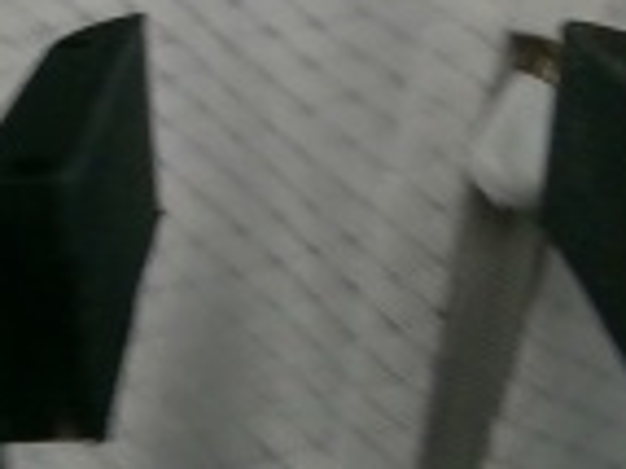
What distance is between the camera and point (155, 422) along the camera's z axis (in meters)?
0.154

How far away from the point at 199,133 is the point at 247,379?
0.144 ft

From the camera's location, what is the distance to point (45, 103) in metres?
0.091

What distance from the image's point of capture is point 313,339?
0.515 feet

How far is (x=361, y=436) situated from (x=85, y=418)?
7.2cm

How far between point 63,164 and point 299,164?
0.086 meters

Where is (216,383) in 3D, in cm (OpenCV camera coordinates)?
(-1.6, 2.3, 15.6)

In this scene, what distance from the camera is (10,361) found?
0.085 metres

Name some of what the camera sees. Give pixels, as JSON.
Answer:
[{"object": "zipper", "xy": [466, 361]}]

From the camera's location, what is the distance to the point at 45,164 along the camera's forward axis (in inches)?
3.20

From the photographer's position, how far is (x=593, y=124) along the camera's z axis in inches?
3.71

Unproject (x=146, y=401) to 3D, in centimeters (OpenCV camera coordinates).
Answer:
(-2.7, 2.6, 15.6)

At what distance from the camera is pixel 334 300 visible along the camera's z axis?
0.158 metres

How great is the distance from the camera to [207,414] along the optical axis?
0.155 metres

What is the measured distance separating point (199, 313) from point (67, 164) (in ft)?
0.268
